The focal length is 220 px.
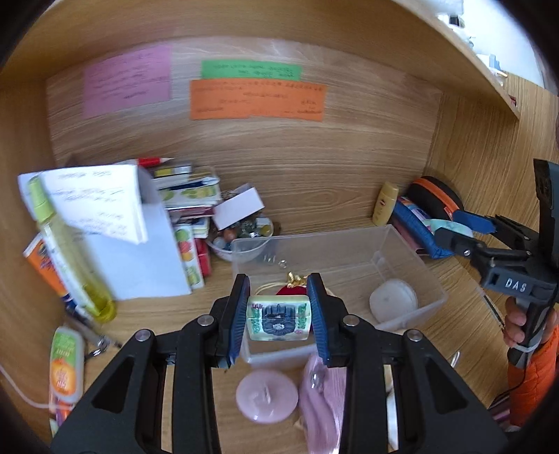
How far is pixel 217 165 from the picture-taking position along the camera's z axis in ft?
1.048

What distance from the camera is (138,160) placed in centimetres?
23.6

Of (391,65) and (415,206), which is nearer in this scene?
(391,65)

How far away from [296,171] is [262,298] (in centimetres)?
29.5

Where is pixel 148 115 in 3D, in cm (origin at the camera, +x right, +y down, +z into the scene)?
(-18.8, -15.8, 23.6)

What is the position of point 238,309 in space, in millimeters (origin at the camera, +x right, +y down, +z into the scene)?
(-18, 36, 88)

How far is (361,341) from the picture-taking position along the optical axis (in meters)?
0.063

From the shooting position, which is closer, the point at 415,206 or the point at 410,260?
the point at 410,260

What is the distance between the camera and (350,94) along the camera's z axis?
11.99 inches

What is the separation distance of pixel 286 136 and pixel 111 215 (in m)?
0.275

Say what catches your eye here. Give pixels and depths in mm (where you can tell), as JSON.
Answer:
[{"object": "clear plastic bin", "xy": [412, 254]}, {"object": "pink round case", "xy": [267, 398], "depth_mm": 150}, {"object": "yellow spray bottle", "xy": [66, 258]}, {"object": "small pale-green mahjong tile", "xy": [278, 321], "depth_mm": 102}, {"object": "pink cloth bag", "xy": [321, 401], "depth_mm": 147}]

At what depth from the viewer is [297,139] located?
33.4cm

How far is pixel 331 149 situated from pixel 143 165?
308 mm

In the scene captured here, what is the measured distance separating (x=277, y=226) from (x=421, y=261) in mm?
265

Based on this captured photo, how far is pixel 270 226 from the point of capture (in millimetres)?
334

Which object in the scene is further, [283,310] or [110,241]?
[110,241]

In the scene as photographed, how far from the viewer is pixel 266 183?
36.4 cm

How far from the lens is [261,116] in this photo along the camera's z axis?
0.294m
